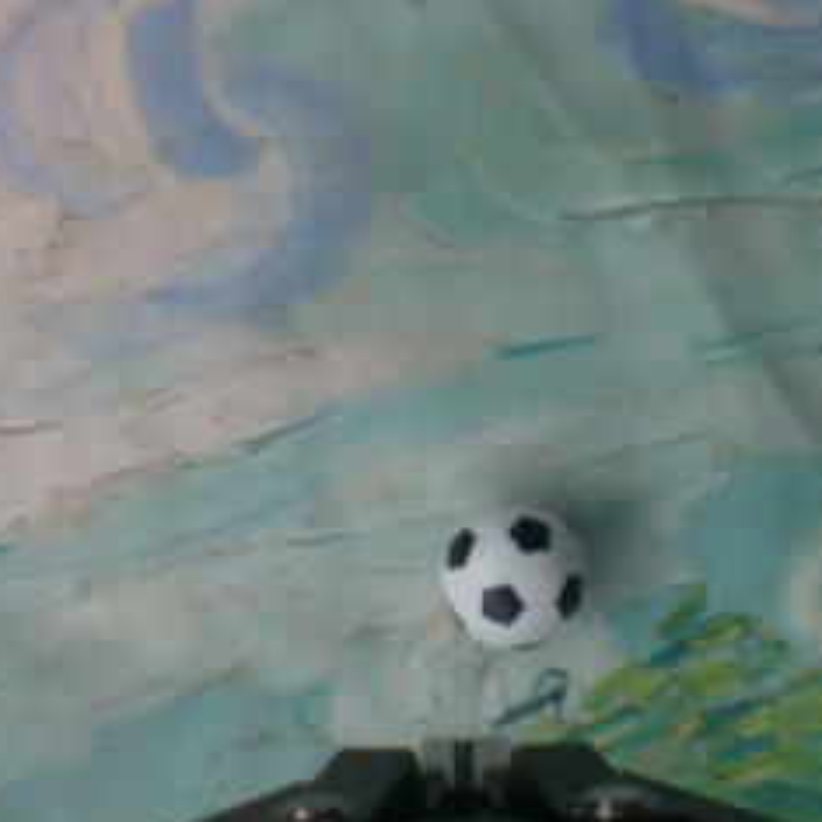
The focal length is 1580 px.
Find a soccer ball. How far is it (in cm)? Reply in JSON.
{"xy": [508, 557], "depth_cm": 36.0}
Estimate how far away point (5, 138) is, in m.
0.395
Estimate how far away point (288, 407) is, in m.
0.394
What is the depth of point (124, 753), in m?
0.393
